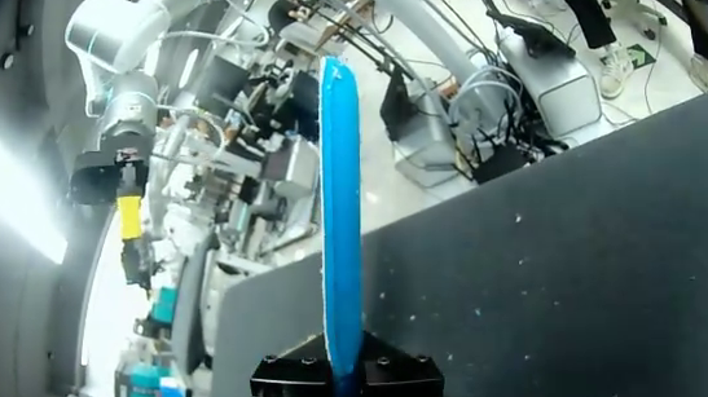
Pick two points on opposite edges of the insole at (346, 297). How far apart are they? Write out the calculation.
Physical span ≈ 1.2 cm
Endpoints: (324, 298), (361, 297)
Span in the image = √((361 − 324)² + (298 − 297)²) = 37 px
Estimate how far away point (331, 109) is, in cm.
7.3
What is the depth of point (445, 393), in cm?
15.1
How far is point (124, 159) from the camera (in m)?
0.204
